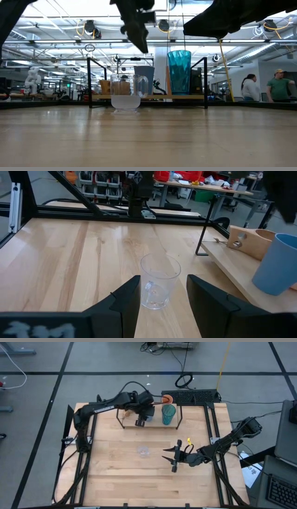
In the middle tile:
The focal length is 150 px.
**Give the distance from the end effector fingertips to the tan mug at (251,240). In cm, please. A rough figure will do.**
40 cm

